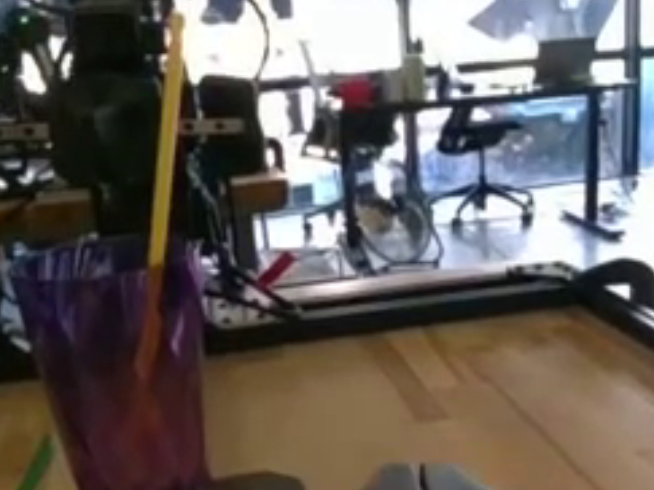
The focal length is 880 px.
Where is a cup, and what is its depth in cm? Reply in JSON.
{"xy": [130, 418], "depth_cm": 40.7}
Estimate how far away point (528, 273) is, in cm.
83.6
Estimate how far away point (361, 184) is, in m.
4.406
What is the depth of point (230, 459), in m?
0.559
